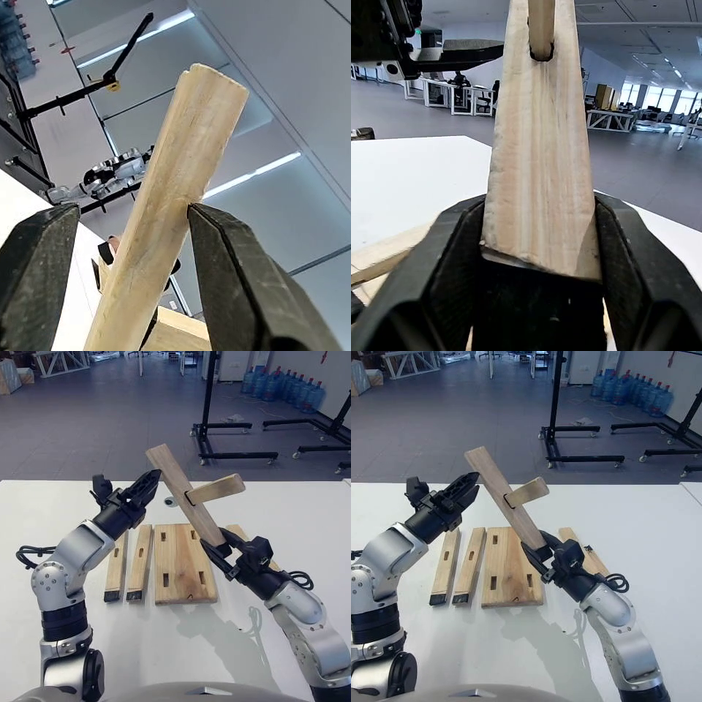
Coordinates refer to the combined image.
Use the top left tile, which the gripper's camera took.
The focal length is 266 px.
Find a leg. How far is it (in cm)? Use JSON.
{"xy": [167, 214], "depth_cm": 10.5}
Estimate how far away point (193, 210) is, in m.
0.10
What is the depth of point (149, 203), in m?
0.10
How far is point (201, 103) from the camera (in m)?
0.10
